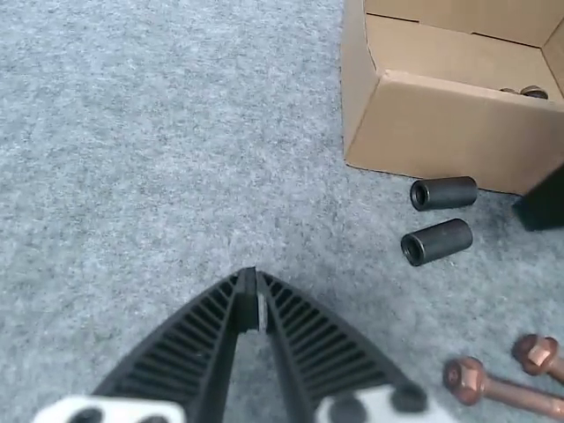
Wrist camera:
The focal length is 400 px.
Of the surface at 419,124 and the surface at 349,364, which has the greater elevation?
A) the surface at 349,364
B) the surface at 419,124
A) the surface at 349,364
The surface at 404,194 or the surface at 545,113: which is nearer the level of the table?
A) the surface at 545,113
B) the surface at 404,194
B) the surface at 404,194
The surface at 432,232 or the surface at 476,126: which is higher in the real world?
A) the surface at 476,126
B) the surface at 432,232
A) the surface at 476,126
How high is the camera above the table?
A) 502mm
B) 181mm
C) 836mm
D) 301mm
B) 181mm
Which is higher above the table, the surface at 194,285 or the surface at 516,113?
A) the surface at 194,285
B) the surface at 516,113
B) the surface at 516,113
